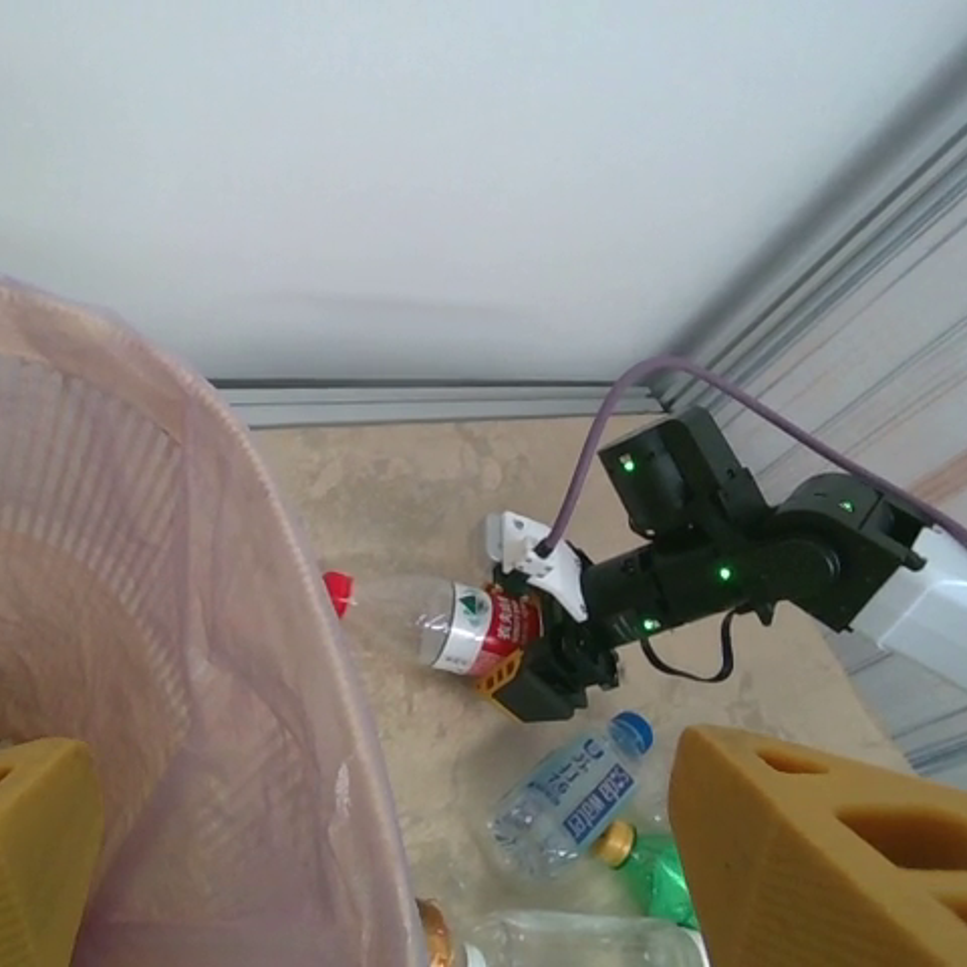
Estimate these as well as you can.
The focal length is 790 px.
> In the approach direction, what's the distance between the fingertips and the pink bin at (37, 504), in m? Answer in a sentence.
Measured along the approach axis, the fingertips are short of the pink bin at (37, 504) by 0.149 metres.
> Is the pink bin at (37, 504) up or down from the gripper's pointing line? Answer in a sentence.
In gripper coordinates, the vertical direction toward the pink bin at (37, 504) is down.
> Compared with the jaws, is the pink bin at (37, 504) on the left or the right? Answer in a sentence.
Aligning the TCP with the pink bin at (37, 504) requires a shift to the left.
